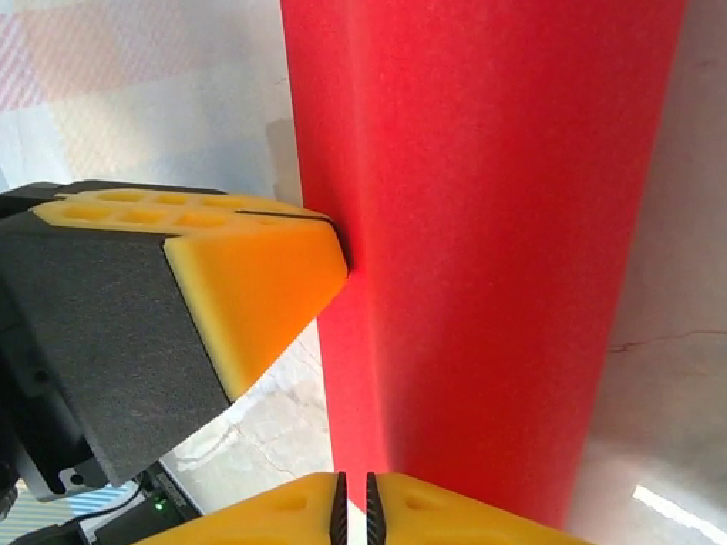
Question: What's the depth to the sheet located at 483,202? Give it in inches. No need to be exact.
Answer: Around 3 in.

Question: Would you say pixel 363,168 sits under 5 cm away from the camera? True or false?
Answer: False.

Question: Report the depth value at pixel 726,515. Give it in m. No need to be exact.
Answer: Around 0.08 m.

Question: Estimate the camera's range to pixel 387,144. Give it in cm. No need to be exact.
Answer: Around 10 cm.

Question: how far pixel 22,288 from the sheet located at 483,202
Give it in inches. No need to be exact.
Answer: Around 3 in.

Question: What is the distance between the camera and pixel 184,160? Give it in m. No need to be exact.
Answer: Around 0.18 m.

